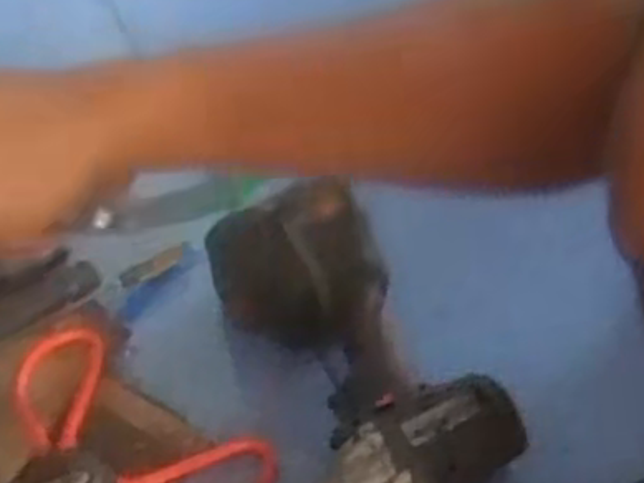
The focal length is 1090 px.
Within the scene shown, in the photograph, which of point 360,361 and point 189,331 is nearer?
point 360,361

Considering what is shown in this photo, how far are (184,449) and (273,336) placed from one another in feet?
0.35

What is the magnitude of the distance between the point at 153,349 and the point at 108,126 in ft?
1.34

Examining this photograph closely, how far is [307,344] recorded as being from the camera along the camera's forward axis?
2.530 feet

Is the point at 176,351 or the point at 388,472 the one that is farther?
the point at 176,351

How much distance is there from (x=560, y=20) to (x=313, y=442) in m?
0.39

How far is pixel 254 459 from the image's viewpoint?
71.3 cm

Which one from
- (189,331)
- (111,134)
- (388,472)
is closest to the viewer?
(111,134)

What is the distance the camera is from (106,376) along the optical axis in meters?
0.76

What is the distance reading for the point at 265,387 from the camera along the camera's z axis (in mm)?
756

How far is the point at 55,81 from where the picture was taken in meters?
0.40

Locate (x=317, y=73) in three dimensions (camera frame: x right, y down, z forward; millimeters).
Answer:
(-2, -63, 411)

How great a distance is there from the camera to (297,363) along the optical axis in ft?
2.52

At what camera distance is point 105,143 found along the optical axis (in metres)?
0.39

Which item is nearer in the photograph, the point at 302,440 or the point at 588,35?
the point at 588,35

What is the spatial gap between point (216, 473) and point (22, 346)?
0.17m

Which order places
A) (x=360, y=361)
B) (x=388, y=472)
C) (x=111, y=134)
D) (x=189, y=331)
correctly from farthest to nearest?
(x=189, y=331)
(x=360, y=361)
(x=388, y=472)
(x=111, y=134)

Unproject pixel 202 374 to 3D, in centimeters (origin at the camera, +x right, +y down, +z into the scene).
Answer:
(-8.3, 9.3, 76.5)

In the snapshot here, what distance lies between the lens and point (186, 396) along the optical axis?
75.1 cm

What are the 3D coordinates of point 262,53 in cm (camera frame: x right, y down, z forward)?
(-2.3, -7.2, 41.9)

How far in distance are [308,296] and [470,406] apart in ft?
0.52

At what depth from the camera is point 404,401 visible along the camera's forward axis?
0.68 metres

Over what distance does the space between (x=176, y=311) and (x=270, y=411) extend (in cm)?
11.1
